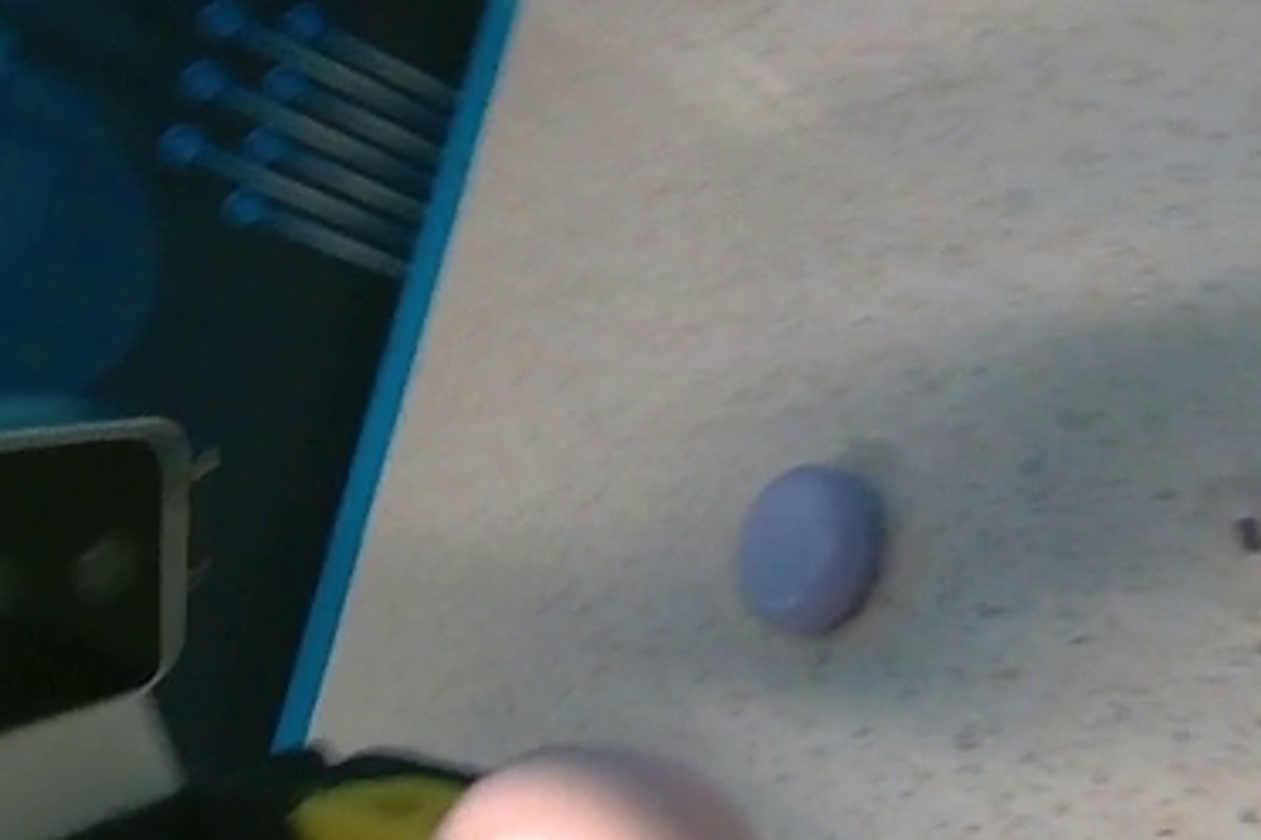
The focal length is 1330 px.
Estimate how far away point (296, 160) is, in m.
0.743
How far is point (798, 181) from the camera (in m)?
0.467
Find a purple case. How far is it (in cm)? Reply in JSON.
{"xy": [815, 543], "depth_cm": 37.0}
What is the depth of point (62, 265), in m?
0.675
